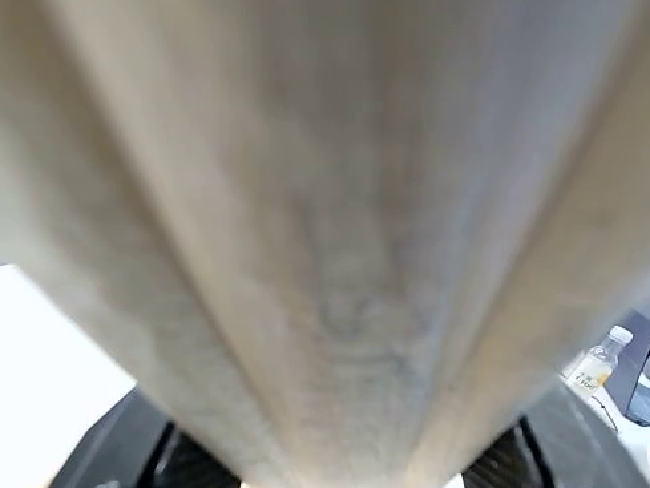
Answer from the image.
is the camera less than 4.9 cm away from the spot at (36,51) yes
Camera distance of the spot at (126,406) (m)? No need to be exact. 0.06 m
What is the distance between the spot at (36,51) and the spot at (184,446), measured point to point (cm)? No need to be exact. 5 cm
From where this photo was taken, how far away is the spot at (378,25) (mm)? 30 mm
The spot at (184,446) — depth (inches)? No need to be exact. 2 in
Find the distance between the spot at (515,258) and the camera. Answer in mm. 41 mm
